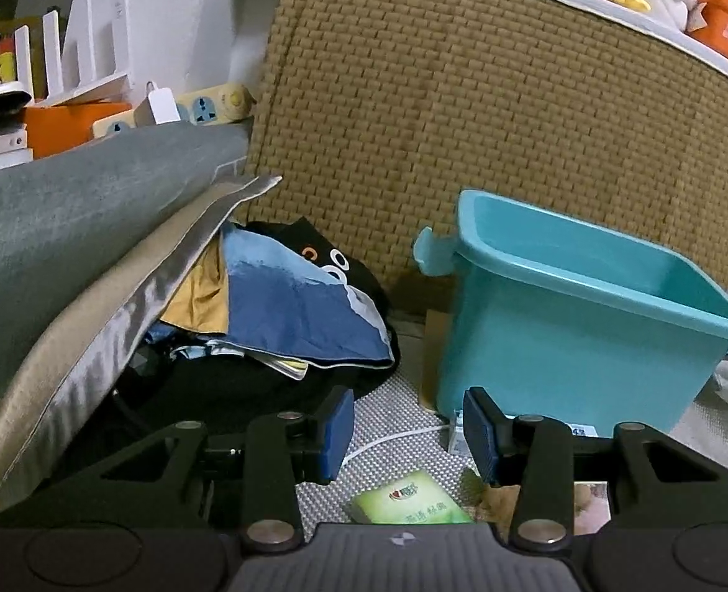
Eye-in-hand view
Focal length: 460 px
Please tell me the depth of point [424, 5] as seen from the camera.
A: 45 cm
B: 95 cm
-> A: 45 cm
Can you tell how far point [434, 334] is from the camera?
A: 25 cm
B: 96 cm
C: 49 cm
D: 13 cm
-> C: 49 cm
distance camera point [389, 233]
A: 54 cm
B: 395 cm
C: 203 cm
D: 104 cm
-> A: 54 cm
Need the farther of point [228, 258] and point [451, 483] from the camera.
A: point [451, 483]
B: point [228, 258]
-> B: point [228, 258]
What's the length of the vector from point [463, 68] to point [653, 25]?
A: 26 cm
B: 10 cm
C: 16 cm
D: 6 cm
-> A: 26 cm
